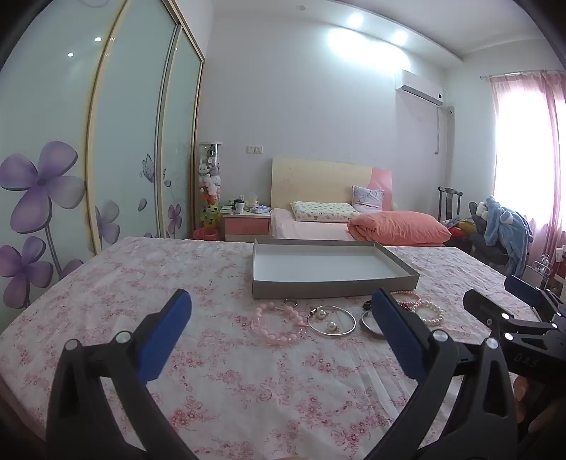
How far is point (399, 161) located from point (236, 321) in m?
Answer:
2.91
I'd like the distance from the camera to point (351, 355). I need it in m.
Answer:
0.23
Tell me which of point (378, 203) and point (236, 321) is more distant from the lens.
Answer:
point (378, 203)
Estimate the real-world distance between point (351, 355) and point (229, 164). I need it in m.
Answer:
2.35
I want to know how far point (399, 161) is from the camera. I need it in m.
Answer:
2.47
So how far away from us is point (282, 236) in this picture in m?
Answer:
1.62
